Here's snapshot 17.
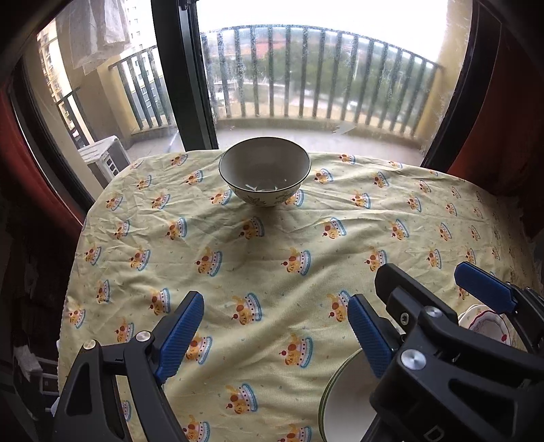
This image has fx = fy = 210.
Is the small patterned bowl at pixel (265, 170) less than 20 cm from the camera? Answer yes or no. no
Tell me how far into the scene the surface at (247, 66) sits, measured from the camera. approximately 38.8 cm
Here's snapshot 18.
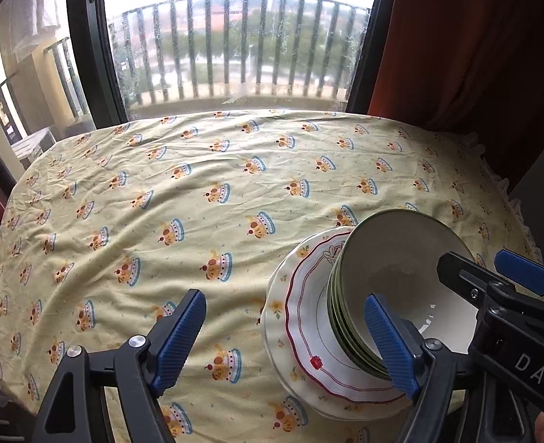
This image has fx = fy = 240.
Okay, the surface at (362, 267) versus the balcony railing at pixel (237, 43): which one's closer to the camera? the surface at (362, 267)
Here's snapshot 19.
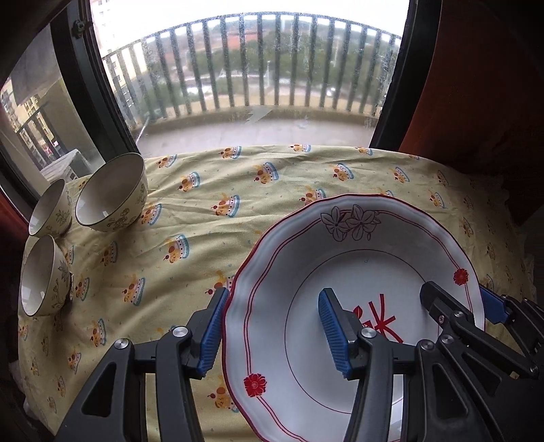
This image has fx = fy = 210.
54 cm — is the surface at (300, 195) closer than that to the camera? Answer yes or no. yes
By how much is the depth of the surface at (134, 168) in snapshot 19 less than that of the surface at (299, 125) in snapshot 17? 30.1 cm
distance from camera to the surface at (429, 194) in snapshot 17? approximately 34.4 cm
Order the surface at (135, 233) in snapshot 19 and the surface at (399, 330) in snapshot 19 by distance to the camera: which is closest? the surface at (399, 330) in snapshot 19
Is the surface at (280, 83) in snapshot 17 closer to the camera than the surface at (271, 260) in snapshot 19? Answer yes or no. no
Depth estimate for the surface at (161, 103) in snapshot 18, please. approximately 61.8 cm
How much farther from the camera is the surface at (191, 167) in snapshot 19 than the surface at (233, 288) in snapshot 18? 5.1 cm
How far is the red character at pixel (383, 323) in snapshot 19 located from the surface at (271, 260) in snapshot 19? approximately 8.5 cm
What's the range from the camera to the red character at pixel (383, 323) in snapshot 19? approximately 11.7 cm
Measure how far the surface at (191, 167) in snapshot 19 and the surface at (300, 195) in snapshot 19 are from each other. approximately 18.2 cm
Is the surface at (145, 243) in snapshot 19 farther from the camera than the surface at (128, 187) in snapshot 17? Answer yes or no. no
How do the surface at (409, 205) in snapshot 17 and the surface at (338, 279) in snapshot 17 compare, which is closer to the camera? the surface at (338, 279) in snapshot 17
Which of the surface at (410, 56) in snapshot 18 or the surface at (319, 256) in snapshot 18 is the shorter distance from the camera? the surface at (319, 256) in snapshot 18
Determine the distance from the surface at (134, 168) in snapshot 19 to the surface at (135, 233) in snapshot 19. approximately 9.3 cm
